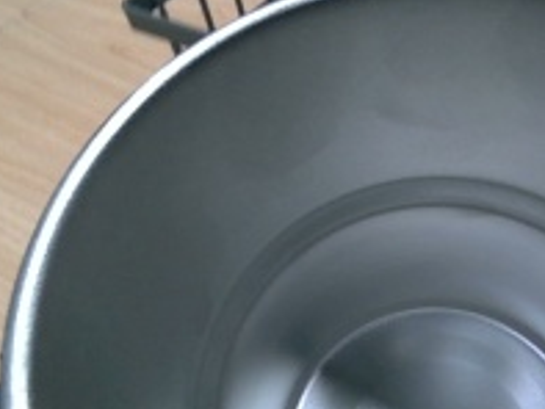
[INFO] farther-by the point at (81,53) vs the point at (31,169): 7 centimetres
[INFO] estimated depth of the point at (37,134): 36 centimetres
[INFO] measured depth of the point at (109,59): 40 centimetres
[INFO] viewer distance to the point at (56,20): 44 centimetres
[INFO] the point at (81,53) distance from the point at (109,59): 2 centimetres
